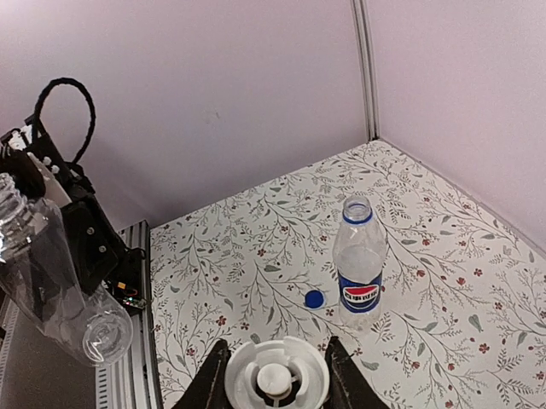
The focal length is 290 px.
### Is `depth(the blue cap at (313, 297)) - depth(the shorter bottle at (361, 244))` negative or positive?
Positive

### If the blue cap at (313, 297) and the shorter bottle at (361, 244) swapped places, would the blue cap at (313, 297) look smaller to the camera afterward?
No

